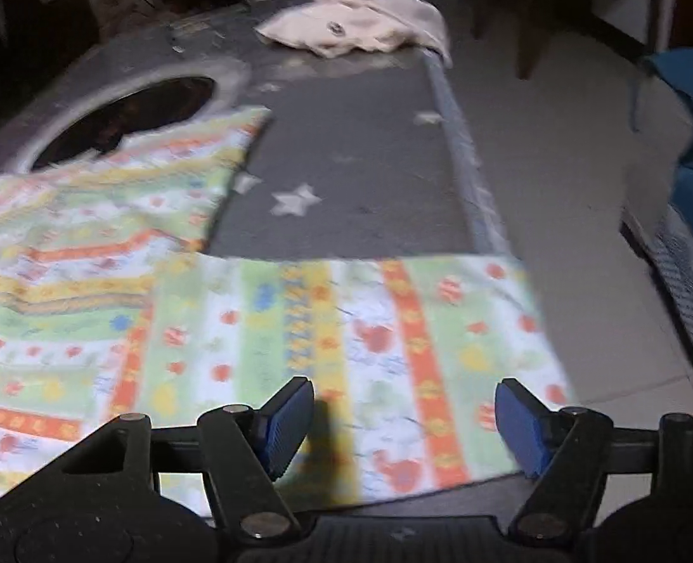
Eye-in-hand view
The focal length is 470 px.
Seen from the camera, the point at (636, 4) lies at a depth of 1.8 meters.
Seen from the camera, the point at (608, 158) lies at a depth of 1.4 meters.
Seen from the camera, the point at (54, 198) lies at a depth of 0.3 meters.
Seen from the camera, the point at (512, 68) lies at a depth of 2.1 meters.
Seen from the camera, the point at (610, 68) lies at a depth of 2.0 meters.
